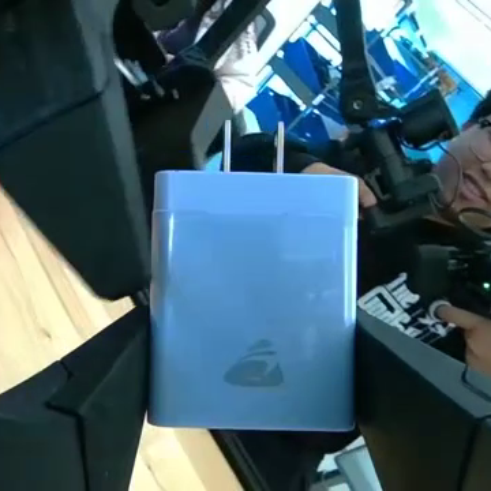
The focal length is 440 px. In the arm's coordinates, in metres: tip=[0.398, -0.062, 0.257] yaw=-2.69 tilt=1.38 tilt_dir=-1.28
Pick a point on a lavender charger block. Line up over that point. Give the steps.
Lavender charger block: pixel (257, 300)
Spot straight below the gripper: (245, 327)
Offset right in the image ≈ -0.008 m (as if seen from straight overhead; perspective puts the point's pixel right of the landing spot)
Offset up in the image ≈ -0.008 m (as if seen from straight overhead; perspective puts the point's pixel above the landing spot)
Image right, in the arm's axes = (cos(yaw), sin(yaw)) = (cos(-2.69), sin(-2.69)) = (-0.900, -0.436)
Image up, in the arm's axes = (-sin(yaw), cos(yaw)) = (0.436, -0.900)
Move = offset right · image right + offset up · image up = -0.008 · (-0.900, -0.436) + (-0.008) · (0.436, -0.900) = (0.004, 0.011) m
New position = tip + move = (0.398, -0.062) + (0.004, 0.011) = (0.402, -0.051) m
Distance to move = √(0.004² + 0.011²) = 0.012 m
Already lined up (within 0.02 m)? 0.012 < 0.02, so yes
